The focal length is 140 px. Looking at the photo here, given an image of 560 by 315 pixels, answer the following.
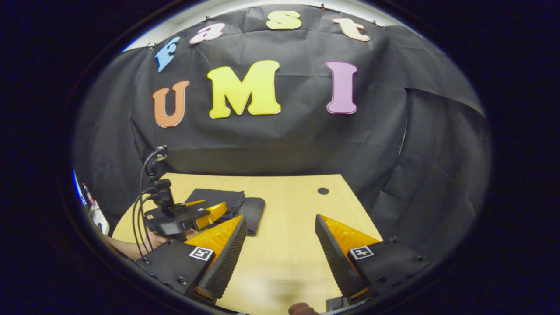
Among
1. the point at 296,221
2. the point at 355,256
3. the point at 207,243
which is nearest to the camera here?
the point at 355,256

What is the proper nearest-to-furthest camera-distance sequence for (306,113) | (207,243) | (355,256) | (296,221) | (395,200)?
(355,256) → (207,243) → (296,221) → (306,113) → (395,200)

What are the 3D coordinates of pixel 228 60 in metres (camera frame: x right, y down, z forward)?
(-0.255, -0.561, 0.475)

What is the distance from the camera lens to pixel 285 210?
0.510 m

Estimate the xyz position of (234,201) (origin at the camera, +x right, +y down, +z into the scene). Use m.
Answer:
(-0.188, 0.185, 0.526)

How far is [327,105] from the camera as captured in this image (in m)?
0.575

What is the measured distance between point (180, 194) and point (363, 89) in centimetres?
110.9

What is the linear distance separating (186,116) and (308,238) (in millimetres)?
834

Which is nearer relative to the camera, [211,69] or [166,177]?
[211,69]

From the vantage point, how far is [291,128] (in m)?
0.620

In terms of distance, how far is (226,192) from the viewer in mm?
583

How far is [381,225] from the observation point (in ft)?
2.540

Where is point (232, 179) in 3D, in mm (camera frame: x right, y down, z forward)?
(-263, 111, 729)

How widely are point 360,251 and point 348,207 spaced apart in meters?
0.500

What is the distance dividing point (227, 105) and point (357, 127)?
2.170 feet

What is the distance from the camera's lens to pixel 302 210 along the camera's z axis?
19.80 inches

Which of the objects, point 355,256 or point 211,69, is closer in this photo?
point 355,256

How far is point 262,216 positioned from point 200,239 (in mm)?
423

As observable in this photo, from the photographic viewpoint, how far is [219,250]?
7.7 cm

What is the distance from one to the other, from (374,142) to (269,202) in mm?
667

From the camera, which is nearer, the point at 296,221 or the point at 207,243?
the point at 207,243

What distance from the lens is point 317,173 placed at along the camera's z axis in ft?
2.535

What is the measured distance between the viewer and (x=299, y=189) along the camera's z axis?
0.637 metres
